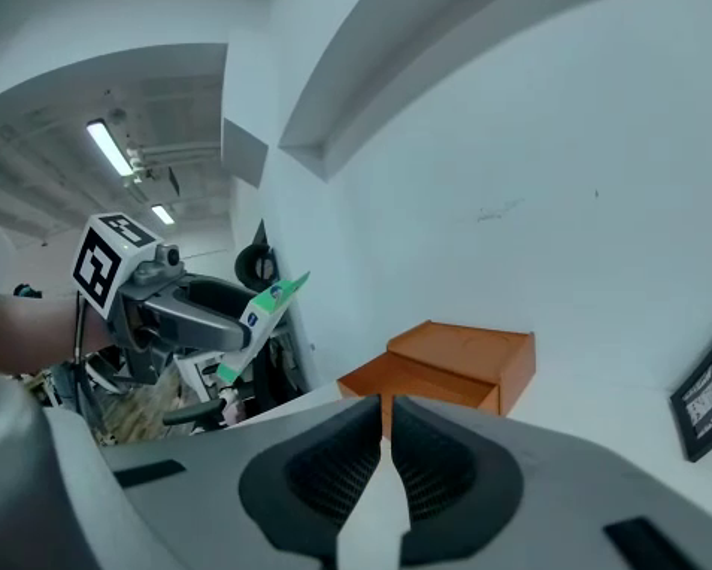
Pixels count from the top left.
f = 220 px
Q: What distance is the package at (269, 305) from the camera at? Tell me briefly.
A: Depth: 18.9 cm.
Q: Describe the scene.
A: A wide-angle view from a gripper shows a white wall with an orange-brown box on a white surface in front of it. On the left, another gripper with a black-and-white marker cube on it holds a green and white item. Ceiling lights and assorted equipment can be seen in the room behind.
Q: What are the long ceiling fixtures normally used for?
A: Lighting the room
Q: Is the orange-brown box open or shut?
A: Open
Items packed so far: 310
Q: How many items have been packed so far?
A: So far, 310 items have been packed.
